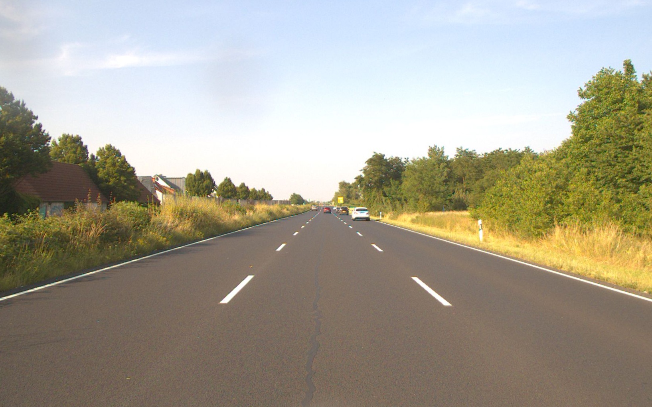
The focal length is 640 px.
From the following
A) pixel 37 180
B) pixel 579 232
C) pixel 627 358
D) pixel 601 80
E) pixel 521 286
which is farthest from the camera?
pixel 37 180

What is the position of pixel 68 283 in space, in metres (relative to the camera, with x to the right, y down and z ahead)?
(-5.02, 1.49, 12.67)

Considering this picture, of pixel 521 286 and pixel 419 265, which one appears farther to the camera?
pixel 419 265

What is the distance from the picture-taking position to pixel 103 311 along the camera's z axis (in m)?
9.46

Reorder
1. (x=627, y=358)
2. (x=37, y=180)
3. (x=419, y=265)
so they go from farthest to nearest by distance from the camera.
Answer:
(x=37, y=180), (x=419, y=265), (x=627, y=358)

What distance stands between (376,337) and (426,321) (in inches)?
49.4

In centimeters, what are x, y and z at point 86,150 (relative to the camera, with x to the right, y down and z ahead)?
(-2869, -608, 7794)

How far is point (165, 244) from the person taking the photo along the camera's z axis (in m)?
21.9

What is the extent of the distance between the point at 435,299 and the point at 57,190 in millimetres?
58889

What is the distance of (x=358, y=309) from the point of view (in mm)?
9592

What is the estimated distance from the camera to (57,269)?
14.2m

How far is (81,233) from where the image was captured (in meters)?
17.4

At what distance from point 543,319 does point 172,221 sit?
21.8 meters

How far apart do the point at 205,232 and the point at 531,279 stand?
1994 cm

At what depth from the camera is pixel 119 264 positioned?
16554 millimetres

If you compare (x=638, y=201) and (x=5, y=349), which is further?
(x=638, y=201)

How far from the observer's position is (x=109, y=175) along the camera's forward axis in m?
75.0

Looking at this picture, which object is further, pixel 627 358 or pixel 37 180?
pixel 37 180

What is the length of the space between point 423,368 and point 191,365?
2.24 meters

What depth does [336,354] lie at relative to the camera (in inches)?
262

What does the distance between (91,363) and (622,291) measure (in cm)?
948

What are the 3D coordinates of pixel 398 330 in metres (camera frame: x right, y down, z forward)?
(0.90, 1.51, 8.01)

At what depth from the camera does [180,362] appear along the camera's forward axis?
630cm
